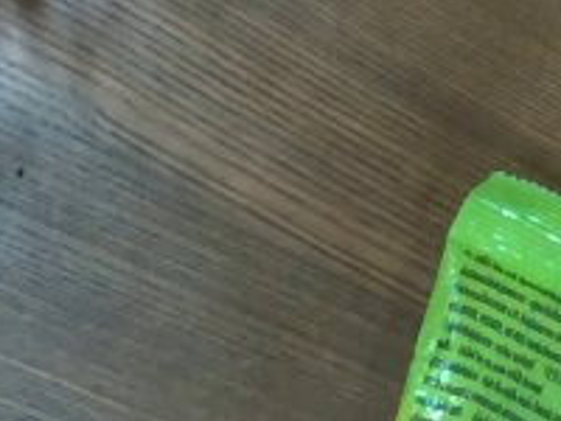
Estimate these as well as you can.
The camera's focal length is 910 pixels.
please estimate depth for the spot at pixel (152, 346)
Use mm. 236 mm
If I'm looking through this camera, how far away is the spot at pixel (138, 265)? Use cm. 24.0 cm
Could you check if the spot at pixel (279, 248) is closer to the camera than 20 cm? No
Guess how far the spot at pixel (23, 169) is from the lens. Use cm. 24.6 cm
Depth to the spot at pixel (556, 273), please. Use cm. 22.3 cm
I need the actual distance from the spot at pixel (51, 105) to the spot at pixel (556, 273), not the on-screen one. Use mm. 133 mm
